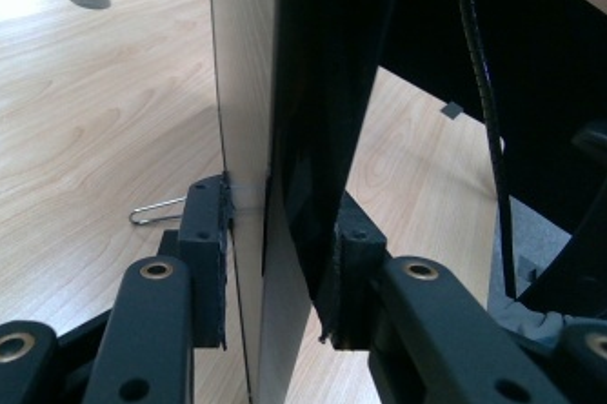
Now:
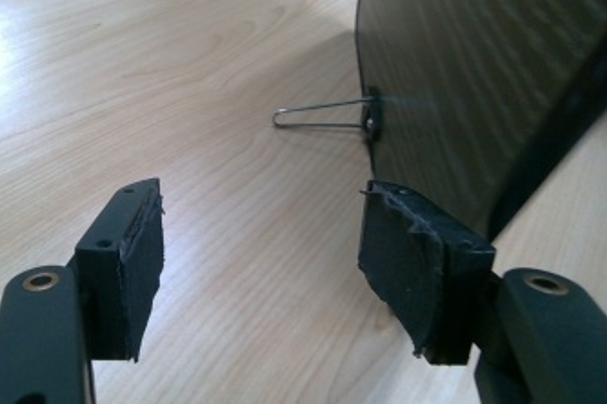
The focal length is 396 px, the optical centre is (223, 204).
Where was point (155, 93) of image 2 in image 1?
[2, 203]
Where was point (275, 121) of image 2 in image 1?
[132, 219]
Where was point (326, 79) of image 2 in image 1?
[191, 163]
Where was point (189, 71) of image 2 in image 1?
[44, 173]
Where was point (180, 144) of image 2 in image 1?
[26, 260]
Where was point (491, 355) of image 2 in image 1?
on the gripper
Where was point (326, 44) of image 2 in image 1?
[194, 125]
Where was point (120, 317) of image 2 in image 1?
on the gripper
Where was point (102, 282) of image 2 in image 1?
on the gripper
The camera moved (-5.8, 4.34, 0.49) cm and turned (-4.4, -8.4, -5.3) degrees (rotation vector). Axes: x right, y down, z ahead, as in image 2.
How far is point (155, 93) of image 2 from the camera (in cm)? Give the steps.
Match in image 1: (2, 203)
Lens distortion: small
Corrected for the turn = (2, 203) rotated by (4.4, 8.4, 5.3) degrees = (74, 157)
Shift in x = 74 - 155 = -81 px
Pixels from centre = 74 - 223 = -149 px
Depth = (focal length × move right - pixels from centre × move ahead) / shift = (396 × (-5.8) - (-149) × 0.49) / (-81) = (-2296.8 - (-73.01)) / (-81) = -2223.79 / (-81) = 27.5 cm
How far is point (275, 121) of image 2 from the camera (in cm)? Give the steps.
Match in image 1: (132, 219)
Lens distortion: small
Corrected for the turn = (132, 219) rotated by (4.4, 8.4, 5.3) degrees = (192, 183)
Shift in x = 192 - 275 = -83 px
Pixels from centre = 192 - 223 = -31 px
Depth = (focal length × move right - pixels from centre × move ahead) / shift = (396 × (-5.8) - (-31) × 0.49) / (-83) = (-2296.8 - (-15.19)) / (-83) = -2281.61 / (-83) = 27.5 cm
